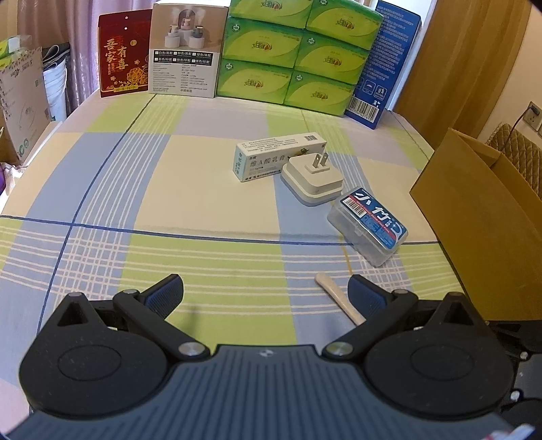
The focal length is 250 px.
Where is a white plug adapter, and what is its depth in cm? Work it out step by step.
Position in the image: (313, 179)
Edges: (297, 156), (329, 200)
Span in the image = sqrt((329 - 297)**2 + (200 - 156)**2) = 54 px
Actual span ~ 6.6 cm
Depth = focal length * actual span / span in the image = 250 * 6.6 / 54 = 30.6 cm
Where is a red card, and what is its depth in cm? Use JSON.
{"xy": [123, 33], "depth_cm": 29.3}
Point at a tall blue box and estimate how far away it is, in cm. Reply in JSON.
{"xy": [375, 87], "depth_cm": 43.4}
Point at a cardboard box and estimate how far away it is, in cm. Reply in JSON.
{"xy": [187, 33], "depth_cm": 32.6}
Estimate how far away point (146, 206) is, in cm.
23.9
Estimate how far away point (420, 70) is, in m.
0.525
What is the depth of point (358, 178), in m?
0.349
